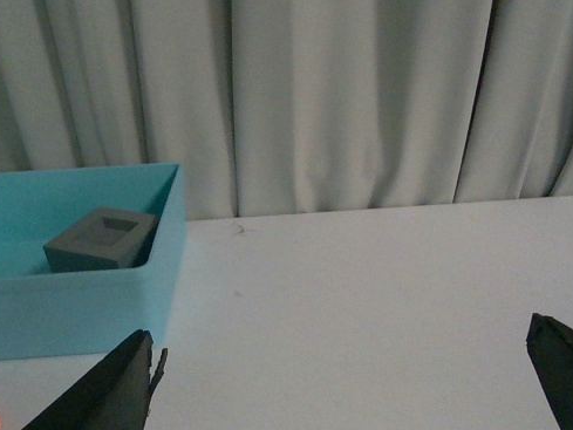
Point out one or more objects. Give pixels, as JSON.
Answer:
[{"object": "box", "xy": [50, 295]}]

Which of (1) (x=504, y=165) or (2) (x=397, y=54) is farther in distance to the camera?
(1) (x=504, y=165)

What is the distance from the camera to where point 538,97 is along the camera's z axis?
61.5 centimetres

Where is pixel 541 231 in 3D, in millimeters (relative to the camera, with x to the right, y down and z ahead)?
(346, 23, 630)

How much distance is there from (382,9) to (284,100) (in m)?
0.156

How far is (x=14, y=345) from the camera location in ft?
1.433

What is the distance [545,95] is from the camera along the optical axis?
61.4 cm

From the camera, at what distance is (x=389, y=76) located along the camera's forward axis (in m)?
0.598

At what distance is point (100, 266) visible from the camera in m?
0.458

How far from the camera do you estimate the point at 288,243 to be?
0.619 m

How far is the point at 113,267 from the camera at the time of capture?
1.495ft

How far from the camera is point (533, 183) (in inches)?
27.85

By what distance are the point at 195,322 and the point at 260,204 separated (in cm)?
23.3

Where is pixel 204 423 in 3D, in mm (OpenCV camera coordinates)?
(-68, 174, 382)

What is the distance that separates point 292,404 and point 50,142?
1.462 feet

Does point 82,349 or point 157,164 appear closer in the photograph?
point 82,349

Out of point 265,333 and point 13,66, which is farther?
point 13,66

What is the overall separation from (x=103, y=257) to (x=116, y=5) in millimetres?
284
